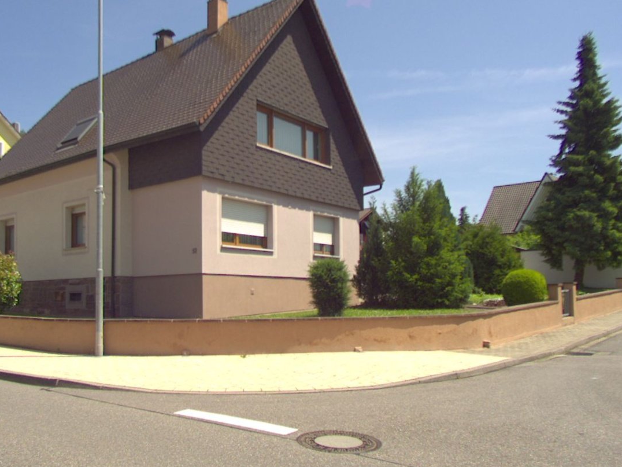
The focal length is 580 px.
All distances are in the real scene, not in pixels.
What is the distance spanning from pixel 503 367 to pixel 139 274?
379 inches

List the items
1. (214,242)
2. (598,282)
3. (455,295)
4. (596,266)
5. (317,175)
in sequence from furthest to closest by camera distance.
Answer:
(598,282)
(596,266)
(317,175)
(455,295)
(214,242)

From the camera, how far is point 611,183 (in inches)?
1245

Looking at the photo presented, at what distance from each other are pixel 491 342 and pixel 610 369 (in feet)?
9.81

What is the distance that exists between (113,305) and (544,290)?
1185 centimetres

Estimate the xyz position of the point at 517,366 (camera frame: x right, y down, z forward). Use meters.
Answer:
(3.54, 2.26, 10.63)

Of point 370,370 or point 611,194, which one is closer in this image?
point 370,370

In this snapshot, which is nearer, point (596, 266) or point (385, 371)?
point (385, 371)

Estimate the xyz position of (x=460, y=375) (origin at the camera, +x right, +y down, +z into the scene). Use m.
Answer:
(2.19, 2.07, 8.95)

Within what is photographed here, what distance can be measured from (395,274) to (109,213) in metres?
8.38

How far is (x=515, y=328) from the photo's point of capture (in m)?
14.1

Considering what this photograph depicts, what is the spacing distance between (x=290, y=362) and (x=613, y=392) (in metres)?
4.65

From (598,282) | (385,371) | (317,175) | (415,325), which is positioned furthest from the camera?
(598,282)

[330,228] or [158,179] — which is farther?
[330,228]

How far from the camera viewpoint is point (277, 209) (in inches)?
667

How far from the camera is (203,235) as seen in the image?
14.3 m

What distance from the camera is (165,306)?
48.7 feet

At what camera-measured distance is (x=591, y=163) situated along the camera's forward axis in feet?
104

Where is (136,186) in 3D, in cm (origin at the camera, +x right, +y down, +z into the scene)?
(-487, -130, 1567)

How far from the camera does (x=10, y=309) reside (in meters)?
15.2

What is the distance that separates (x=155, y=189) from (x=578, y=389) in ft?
36.0

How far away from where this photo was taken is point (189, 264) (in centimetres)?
1438

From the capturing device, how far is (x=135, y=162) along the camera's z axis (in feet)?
51.4
